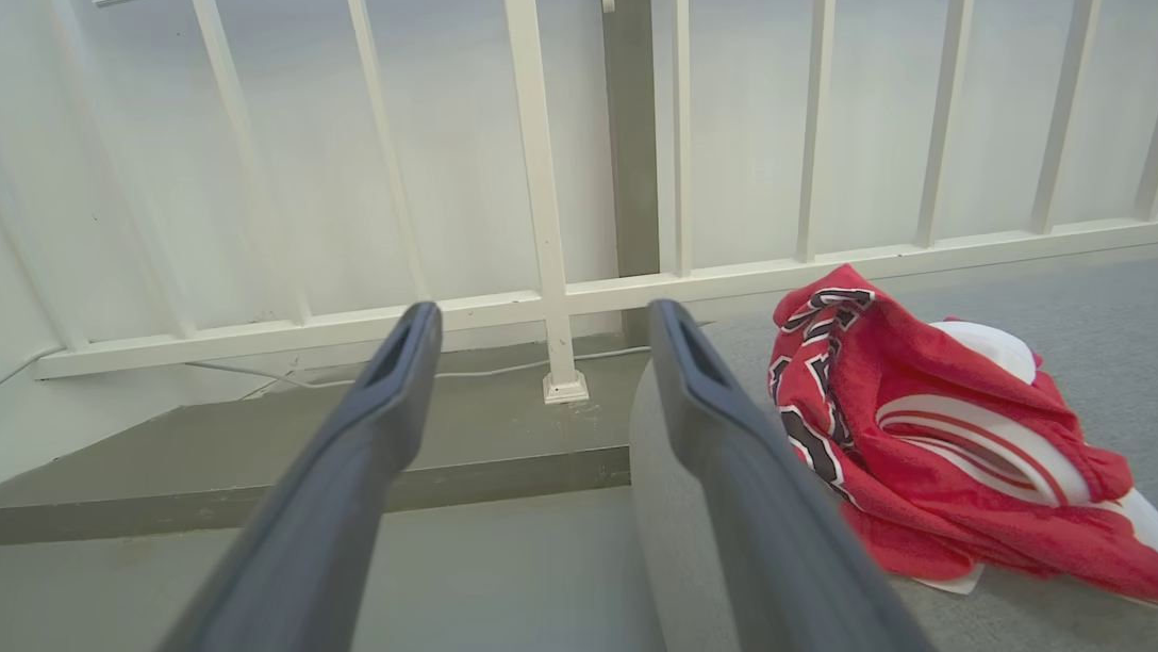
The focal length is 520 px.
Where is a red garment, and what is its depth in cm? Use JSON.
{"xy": [939, 440], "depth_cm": 25.7}
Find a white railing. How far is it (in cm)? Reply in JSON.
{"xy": [305, 331], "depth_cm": 81.5}
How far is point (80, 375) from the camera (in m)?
0.876
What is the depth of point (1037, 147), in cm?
94.9
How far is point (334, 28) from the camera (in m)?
0.890
